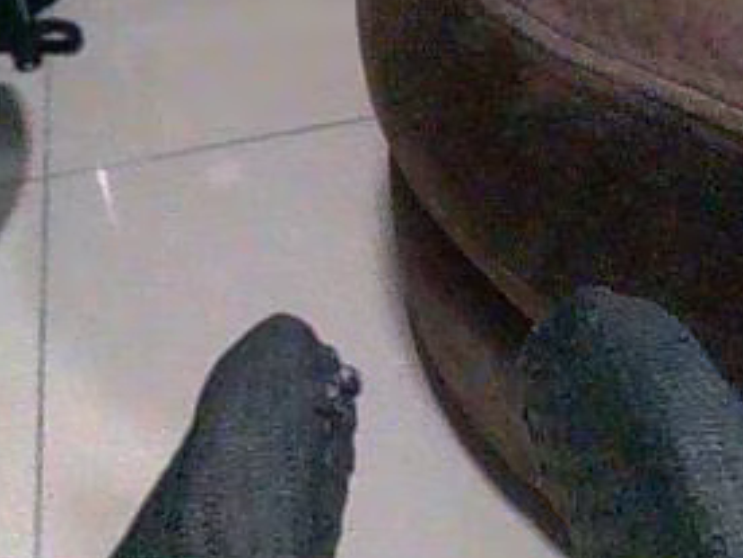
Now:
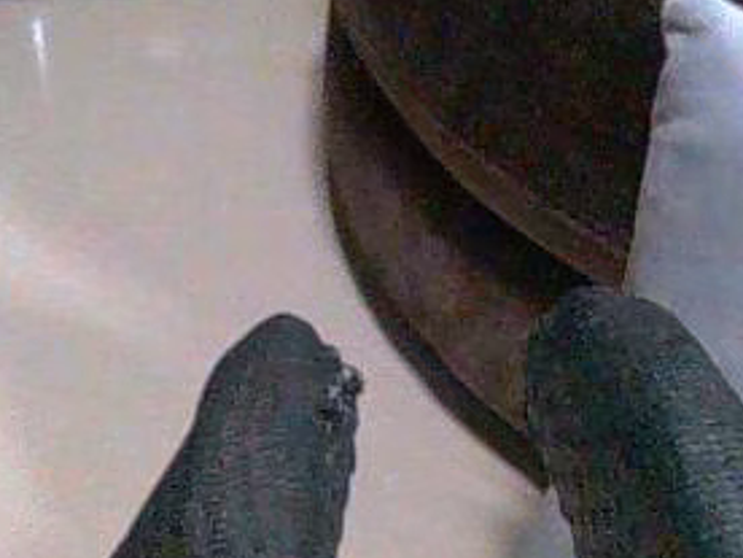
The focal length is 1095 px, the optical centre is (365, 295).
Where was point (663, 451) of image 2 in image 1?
on the gripper
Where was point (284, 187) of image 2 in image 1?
[366, 335]
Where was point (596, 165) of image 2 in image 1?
[709, 326]
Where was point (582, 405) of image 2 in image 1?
on the gripper
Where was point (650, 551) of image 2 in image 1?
on the gripper
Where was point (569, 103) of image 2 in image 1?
[670, 265]
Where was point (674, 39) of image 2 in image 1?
out of view
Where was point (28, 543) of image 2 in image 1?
out of view
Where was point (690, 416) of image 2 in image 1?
on the gripper
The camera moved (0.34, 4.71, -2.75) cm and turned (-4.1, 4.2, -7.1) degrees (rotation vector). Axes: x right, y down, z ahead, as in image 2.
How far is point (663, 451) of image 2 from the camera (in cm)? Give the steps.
Match in image 1: it moves with the camera, so can't triangulate
Estimated depth ≈ 7.3 cm
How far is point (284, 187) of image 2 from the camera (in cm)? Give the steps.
Match in image 1: (366, 335)
Lens distortion: small
With the camera's turn undone = (366, 335) rotated by (4.1, -4.2, 7.1) degrees = (286, 252)
Shift in y = 252 − 187 = 65 px
Pixels from centre = 252 − 295 = -43 px
Depth = (focal length × move down − pixels from centre × move ahead) ÷ shift = (1095 × 4.71 − (-43) × (-2.75)) ÷ 65 = (5157.45 − 118.25) ÷ 65 = 5039.2 ÷ 65 = 77.5 cm
